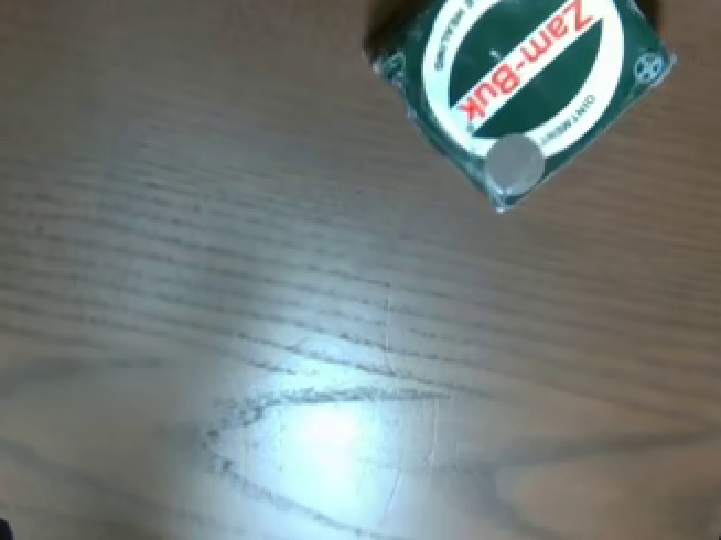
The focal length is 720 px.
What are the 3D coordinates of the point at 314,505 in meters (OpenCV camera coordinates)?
(-0.019, 0.097, 0.288)

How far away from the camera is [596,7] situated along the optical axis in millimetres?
195

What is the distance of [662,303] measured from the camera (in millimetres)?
257

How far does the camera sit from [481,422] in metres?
0.28

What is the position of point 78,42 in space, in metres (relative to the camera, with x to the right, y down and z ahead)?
(-0.085, -0.068, 0.218)

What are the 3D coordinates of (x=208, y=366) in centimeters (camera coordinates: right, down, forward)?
(-5.6, 3.6, 26.2)

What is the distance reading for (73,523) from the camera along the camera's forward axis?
288 millimetres

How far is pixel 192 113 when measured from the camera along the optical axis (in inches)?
8.93

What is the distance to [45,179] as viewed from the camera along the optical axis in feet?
0.77

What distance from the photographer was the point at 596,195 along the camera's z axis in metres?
0.24

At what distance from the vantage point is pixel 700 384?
0.27 meters

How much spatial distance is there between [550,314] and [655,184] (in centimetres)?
5.7

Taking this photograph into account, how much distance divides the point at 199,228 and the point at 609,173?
0.14m

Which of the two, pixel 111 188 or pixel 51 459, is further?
pixel 51 459

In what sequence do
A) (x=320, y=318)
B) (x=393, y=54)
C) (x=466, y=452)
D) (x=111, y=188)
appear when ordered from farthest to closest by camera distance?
(x=466, y=452) > (x=320, y=318) > (x=111, y=188) > (x=393, y=54)

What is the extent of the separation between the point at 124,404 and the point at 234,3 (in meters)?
0.15

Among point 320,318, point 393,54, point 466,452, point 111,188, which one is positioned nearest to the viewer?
point 393,54

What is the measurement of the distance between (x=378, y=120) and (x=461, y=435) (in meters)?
0.13

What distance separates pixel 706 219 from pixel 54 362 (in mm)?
236

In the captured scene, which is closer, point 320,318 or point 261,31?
point 261,31

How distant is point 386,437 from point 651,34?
166 mm

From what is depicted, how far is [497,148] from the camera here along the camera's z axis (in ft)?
0.69

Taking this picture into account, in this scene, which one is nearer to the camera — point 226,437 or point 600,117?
point 600,117
